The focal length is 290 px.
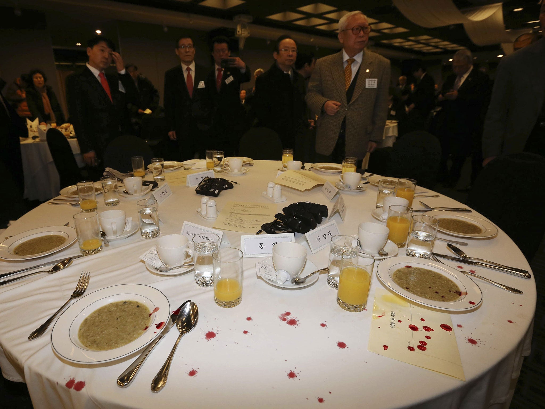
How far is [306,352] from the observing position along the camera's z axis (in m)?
0.65

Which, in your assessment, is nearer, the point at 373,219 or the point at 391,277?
the point at 391,277

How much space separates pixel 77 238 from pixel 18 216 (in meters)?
1.14

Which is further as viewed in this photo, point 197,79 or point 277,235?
point 197,79

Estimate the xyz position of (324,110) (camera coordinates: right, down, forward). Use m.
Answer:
(0.52, -0.94, 2.91)

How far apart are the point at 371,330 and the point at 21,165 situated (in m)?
3.08

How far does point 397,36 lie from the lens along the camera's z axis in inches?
410

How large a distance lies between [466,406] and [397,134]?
624 cm

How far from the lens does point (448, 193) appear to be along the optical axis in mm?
4441

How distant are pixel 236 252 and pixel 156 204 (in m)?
0.73

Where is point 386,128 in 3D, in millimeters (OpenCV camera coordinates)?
(2086, -1398, 5344)

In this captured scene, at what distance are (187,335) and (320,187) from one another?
1277mm

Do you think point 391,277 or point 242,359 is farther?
point 391,277

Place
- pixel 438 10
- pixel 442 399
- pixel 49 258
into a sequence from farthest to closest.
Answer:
pixel 438 10, pixel 49 258, pixel 442 399

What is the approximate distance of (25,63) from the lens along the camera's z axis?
681 cm

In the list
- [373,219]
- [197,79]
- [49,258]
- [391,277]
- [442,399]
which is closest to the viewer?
[442,399]

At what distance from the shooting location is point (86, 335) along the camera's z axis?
654mm

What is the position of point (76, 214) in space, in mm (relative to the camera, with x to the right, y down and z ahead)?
(-687, 36, 1022)

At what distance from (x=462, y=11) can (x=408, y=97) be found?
13.8ft

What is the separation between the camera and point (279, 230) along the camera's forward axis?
1.10 m

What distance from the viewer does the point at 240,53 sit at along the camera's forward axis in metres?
10.2

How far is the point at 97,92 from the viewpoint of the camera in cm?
298

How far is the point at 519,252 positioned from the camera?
1.08m
